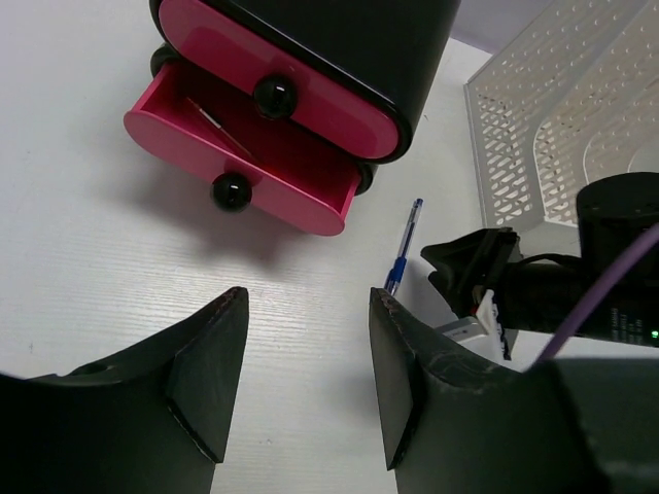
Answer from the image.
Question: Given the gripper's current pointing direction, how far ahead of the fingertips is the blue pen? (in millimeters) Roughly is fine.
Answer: 170

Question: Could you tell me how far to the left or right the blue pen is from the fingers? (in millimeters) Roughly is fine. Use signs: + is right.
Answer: 82

